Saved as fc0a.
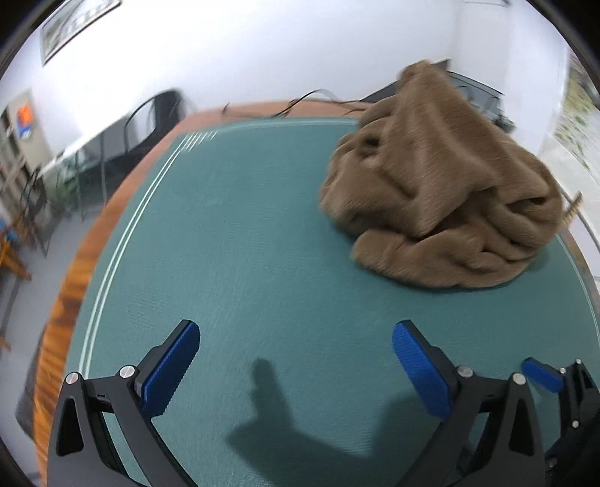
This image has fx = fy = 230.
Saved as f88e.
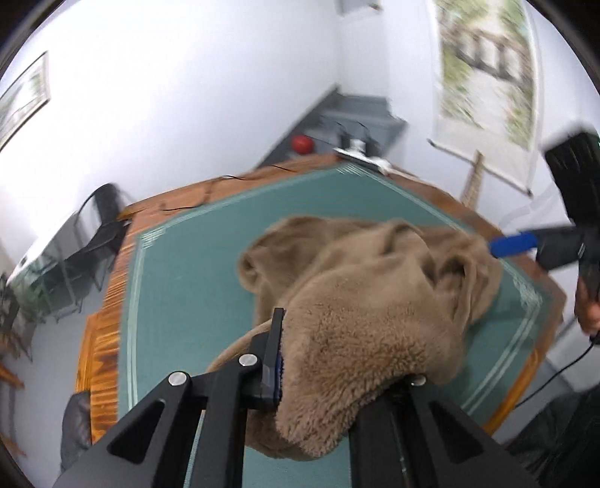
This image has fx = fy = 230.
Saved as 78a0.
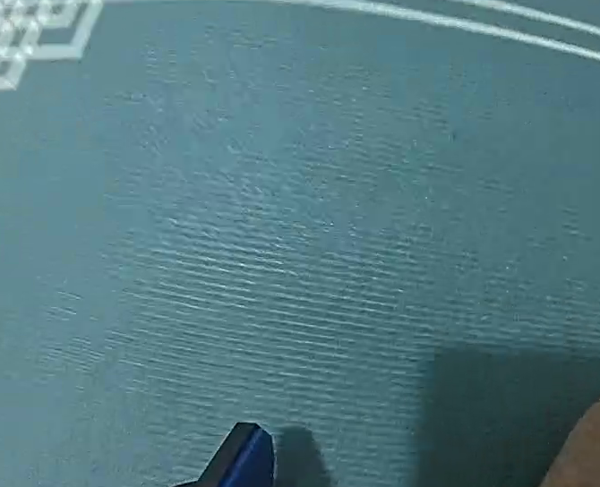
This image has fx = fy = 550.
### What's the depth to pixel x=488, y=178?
It's about 15.6 centimetres away.

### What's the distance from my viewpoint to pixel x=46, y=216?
About 15.2 centimetres.

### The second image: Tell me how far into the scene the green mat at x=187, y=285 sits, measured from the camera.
I'd estimate 39.4 centimetres.

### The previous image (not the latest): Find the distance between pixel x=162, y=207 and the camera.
About 70.1 centimetres from the camera.

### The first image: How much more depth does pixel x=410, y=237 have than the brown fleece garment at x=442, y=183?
2.6 centimetres behind.

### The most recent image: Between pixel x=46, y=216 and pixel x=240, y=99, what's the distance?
Estimated: 6.8 centimetres.

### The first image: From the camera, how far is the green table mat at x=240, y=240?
That's 20.4 centimetres.

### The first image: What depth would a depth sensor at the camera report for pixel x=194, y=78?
I'd estimate 126.5 centimetres.

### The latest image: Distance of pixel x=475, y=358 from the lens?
About 13.8 centimetres from the camera.

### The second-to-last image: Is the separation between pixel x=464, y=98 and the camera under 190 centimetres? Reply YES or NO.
YES.

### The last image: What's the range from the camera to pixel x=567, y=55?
Roughly 17.5 centimetres.

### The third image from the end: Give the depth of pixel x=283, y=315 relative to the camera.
About 15.8 centimetres.

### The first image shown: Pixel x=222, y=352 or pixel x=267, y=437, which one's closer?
Closer: pixel x=267, y=437

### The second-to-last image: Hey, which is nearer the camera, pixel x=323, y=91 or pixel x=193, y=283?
Should be pixel x=193, y=283.

